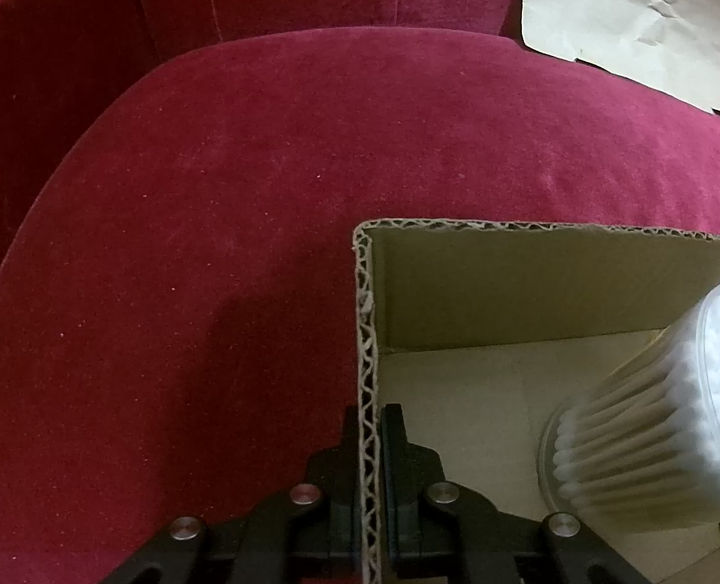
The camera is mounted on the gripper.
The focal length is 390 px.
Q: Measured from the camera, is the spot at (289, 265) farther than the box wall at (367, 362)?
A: Yes
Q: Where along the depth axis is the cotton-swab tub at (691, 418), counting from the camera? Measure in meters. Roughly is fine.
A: Its depth is about 0.05 m.
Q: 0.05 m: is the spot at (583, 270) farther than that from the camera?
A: Yes
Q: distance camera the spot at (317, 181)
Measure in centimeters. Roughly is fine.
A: Maybe 19 cm.
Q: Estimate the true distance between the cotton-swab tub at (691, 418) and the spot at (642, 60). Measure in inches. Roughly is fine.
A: Roughly 16 in in a straight line.
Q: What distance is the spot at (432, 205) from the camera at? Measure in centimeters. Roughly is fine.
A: 18 cm from the camera.
